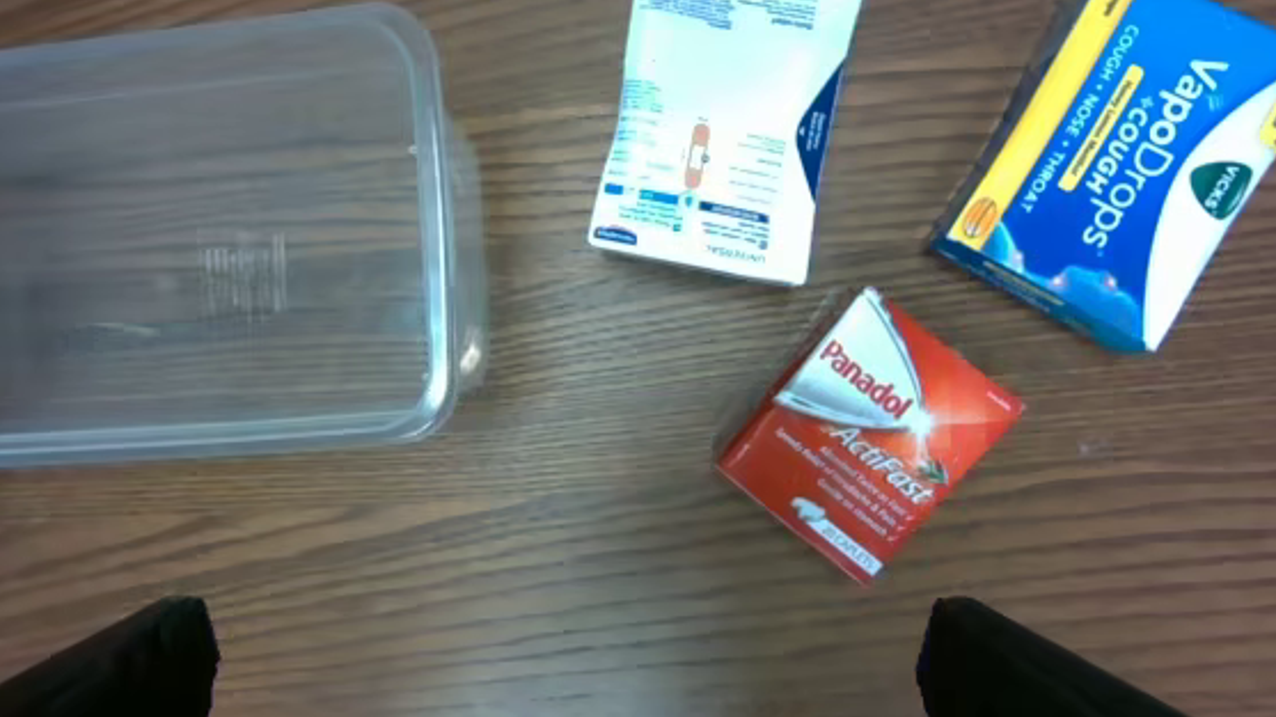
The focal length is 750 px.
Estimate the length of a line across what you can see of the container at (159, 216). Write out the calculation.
Physical span ≈ 13.4 cm
Edge pixels: (133, 36), (164, 456)
Apparent span = √((164 - 133)² + (456 - 36)²) = 421 px
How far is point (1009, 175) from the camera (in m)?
0.257
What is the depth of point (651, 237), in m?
0.268
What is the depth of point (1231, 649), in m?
0.280
